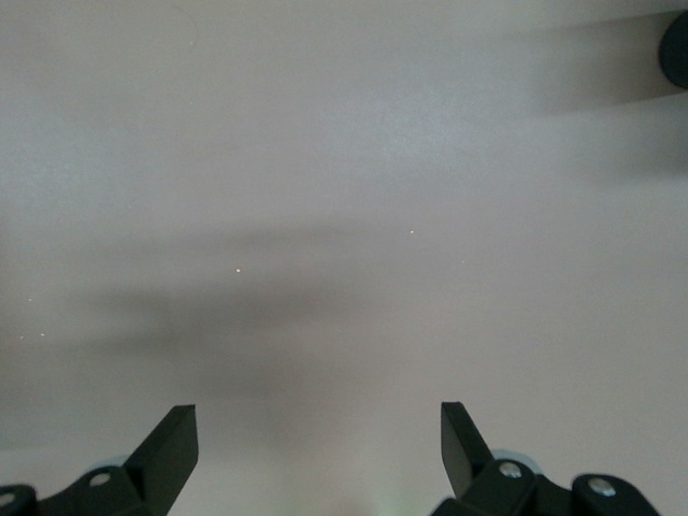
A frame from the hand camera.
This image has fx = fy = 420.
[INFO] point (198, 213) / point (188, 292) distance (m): 0.115
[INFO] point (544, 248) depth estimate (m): 0.561
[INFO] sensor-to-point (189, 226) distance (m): 0.570
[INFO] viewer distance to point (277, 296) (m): 0.586
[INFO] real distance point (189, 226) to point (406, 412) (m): 0.411
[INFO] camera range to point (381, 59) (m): 0.520
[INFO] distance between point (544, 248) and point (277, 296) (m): 0.371
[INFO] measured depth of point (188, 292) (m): 0.588
